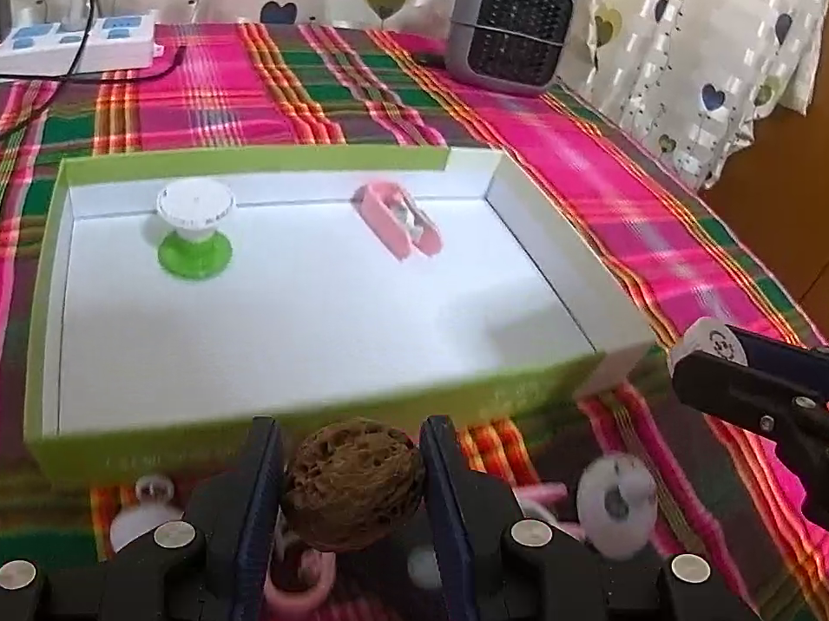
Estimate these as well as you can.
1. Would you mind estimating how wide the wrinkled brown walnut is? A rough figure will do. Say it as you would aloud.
three centimetres
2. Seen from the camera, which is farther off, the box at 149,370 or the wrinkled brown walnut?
the box
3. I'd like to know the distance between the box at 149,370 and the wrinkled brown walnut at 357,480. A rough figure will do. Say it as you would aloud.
twelve centimetres
